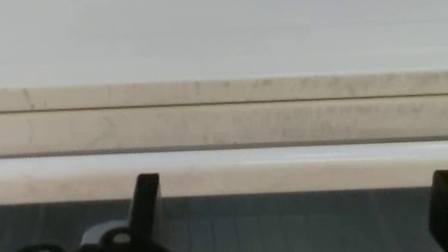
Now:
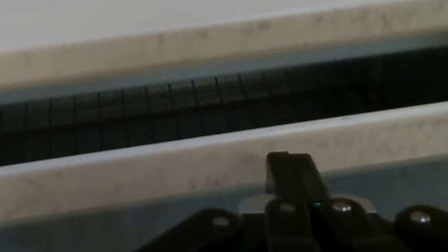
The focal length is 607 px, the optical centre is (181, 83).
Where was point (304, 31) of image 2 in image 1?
[294, 89]
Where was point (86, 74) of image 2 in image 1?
[146, 104]
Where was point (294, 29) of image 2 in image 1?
[287, 87]
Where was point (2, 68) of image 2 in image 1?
[93, 95]
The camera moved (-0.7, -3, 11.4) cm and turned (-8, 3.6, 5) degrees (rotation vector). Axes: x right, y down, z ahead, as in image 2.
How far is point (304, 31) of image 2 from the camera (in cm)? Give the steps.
In image 1: (294, 89)
Lens distortion: small
Without the rotation = (294, 89) rotated by (8, -3.6, -5) degrees = (252, -4)
Disparity in x = 252 - 304 = -52 px
Pixels from centre = 252 - 181 = 71 px
Depth = (focal length · move right - pixels from centre · move ahead) / disparity = (607 · (-0.7) - 71 · 11.4) / (-52) = (-424.9 - 809.4) / (-52) = -1234.3 / (-52) = 23.7 cm
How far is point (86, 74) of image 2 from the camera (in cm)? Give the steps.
In image 1: (146, 104)
Lens distortion: small
Without the rotation = (146, 104) rotated by (8, -3.6, -5) degrees = (106, 24)
Disparity in y = 24 - 74 = -50 px
Pixels from centre = 24 - 83 = -59 px
Depth = (focal length · move down - pixels from centre · move ahead) / disparity = (607 · (-3) - (-59) · 11.4) / (-50) = (-1821 - (-672.6)) / (-50) = -1148.4 / (-50) = 23.0 cm
